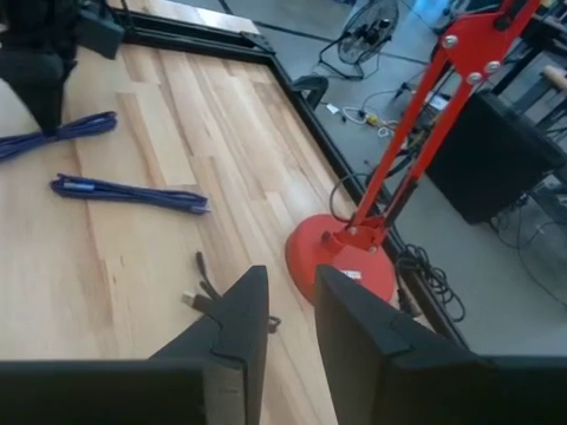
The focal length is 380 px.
Now determine: the spot at x=66, y=250 or the red lamp @ x=357, y=255, which is farther from the camera?
Answer: the red lamp @ x=357, y=255
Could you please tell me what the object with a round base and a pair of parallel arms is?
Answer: It appears to be a desk lamp, with its upper part out of view.
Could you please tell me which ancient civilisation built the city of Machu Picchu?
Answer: Machu Picchu was built by the Inca civilisation.
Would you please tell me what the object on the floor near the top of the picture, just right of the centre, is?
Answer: It is a fan with a round wire guard.
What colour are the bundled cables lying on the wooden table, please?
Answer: Dark blue
